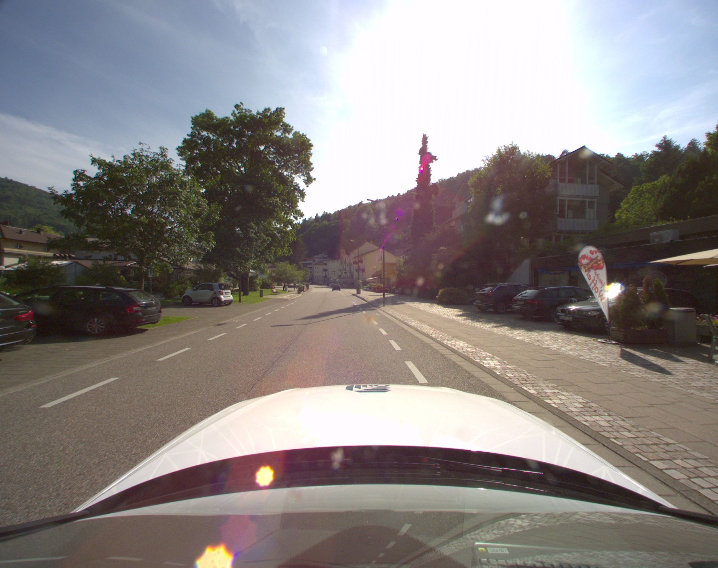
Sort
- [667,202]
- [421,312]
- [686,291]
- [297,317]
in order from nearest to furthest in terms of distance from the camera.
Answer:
1. [686,291]
2. [297,317]
3. [421,312]
4. [667,202]

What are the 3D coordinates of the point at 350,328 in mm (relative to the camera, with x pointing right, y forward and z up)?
(-464, 9410, -1587)

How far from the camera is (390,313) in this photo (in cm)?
1417

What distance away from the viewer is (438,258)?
24.9 m

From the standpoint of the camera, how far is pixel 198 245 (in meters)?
10.9

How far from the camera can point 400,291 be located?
33.3 meters

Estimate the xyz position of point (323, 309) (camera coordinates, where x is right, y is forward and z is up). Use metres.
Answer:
(-2.57, 16.89, -1.67)

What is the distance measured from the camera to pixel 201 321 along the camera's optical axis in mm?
11273

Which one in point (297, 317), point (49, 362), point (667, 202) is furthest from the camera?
point (667, 202)

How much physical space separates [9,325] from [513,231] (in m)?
27.3

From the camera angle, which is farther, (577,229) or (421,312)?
(577,229)

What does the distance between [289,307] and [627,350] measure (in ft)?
55.7

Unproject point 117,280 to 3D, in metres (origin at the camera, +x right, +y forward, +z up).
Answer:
(-15.26, 16.60, 0.11)

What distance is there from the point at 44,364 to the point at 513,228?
25.8 m

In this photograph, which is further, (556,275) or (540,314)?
(556,275)

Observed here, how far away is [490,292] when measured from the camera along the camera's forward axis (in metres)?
13.8

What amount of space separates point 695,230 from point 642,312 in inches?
374

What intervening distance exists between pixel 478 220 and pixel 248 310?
20907mm

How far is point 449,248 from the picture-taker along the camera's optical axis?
2478 centimetres

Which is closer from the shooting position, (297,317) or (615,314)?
(615,314)

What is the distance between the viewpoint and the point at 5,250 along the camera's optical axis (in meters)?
44.2

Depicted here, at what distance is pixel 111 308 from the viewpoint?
25.9ft

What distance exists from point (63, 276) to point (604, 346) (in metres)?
38.6
